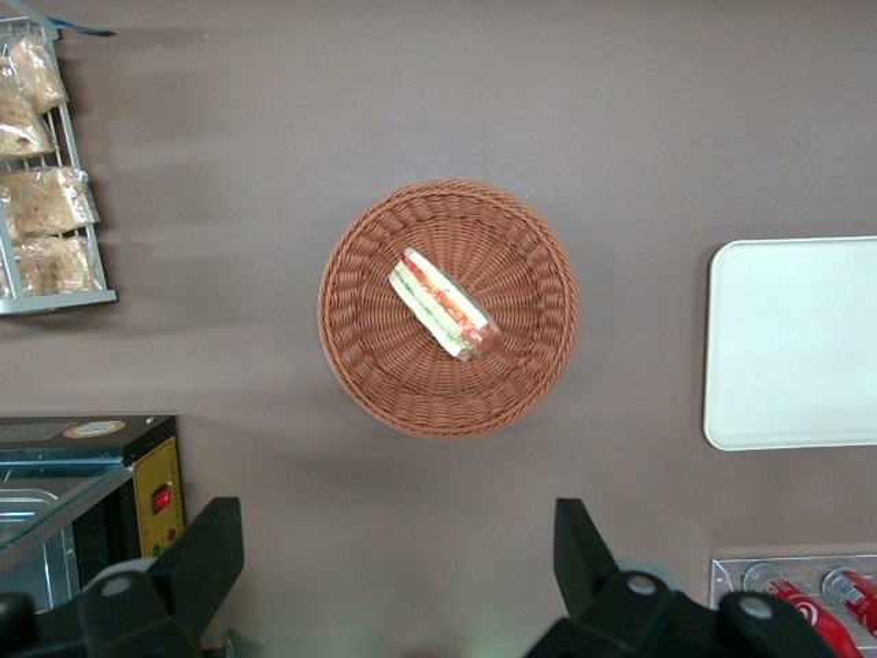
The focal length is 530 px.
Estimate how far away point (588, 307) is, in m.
0.64
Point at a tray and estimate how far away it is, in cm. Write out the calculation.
Position in the image: (795, 343)
Endpoints: (789, 239), (789, 447)
Apparent size = 447 - 239 = 208 px
Real size ≈ 25.9 cm
Distance = focal length * real size / apparent size = 530 * 25.9 / 208 = 66.0 cm
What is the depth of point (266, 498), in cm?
66.7
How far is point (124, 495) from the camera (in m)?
0.55
